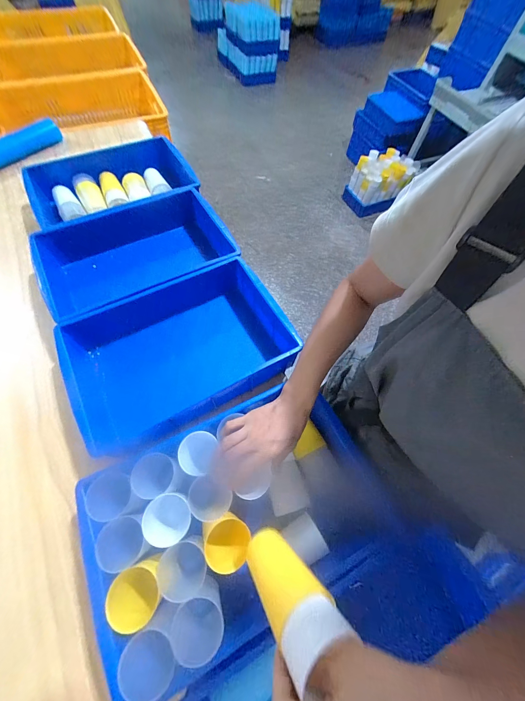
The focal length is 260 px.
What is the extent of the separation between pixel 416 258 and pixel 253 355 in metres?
0.410

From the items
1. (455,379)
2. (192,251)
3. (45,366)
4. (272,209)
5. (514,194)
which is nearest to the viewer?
(514,194)

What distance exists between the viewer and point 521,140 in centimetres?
16.6

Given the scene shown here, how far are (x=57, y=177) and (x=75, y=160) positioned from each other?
0.089 meters

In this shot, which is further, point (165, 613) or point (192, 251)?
point (192, 251)

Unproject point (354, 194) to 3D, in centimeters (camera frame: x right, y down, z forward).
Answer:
(68.7, -116.5, 197.3)

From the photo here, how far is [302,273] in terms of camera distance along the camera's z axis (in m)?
1.715

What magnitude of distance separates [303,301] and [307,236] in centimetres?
57.4

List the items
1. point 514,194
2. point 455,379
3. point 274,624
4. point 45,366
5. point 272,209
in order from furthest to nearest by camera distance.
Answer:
1. point 272,209
2. point 45,366
3. point 274,624
4. point 455,379
5. point 514,194

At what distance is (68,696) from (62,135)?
1495 mm

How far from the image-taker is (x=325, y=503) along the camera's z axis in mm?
424

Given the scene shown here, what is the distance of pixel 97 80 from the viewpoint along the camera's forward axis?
1313 mm

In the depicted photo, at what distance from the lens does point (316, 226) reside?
6.301 ft

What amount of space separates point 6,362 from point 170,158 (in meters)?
0.716

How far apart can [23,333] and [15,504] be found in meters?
0.369

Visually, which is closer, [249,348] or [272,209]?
[249,348]

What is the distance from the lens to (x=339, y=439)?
1.524ft

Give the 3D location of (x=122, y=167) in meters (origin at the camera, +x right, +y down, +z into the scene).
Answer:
(-0.472, -0.618, 0.889)

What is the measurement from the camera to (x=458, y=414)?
218 mm

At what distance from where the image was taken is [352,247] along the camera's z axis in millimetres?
1846

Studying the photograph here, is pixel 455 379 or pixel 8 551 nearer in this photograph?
pixel 455 379

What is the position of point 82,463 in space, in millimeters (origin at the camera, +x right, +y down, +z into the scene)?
(-345, 216, 505)

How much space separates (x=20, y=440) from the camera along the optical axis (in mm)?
535
